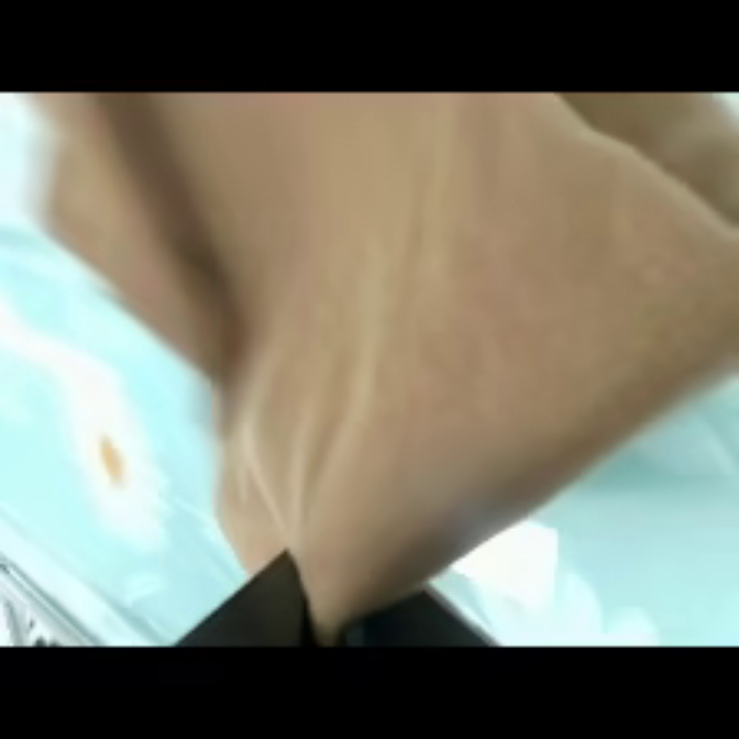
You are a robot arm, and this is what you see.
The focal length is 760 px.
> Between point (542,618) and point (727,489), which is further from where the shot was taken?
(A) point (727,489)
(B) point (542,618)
(B)
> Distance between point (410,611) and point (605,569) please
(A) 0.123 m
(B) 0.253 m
(A)
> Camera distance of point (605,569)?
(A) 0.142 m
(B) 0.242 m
(B)
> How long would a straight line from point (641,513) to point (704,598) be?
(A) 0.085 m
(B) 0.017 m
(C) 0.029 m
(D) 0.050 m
(C)
